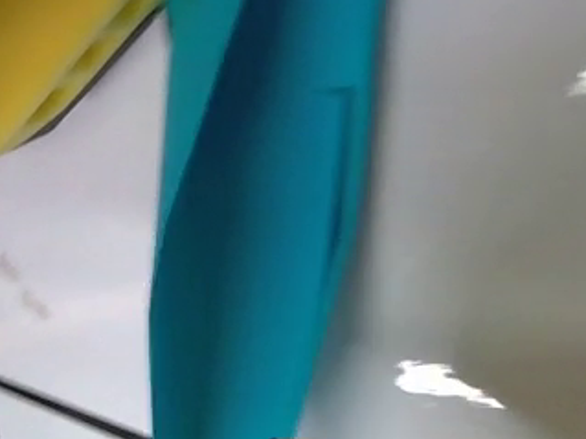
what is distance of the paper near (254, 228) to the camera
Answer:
about 0.119 metres
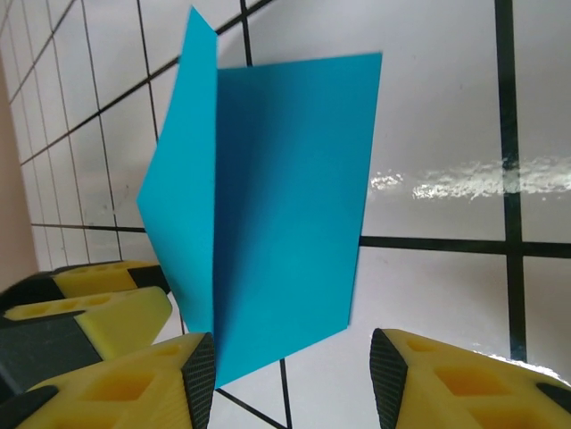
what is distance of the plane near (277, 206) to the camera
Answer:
about 0.155 metres
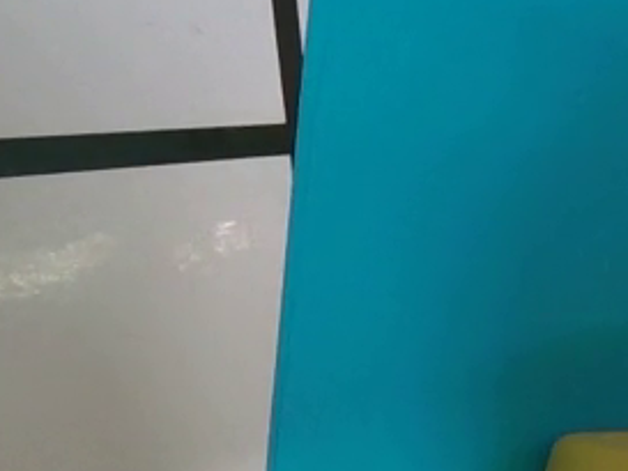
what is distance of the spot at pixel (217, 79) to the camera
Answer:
about 0.115 metres
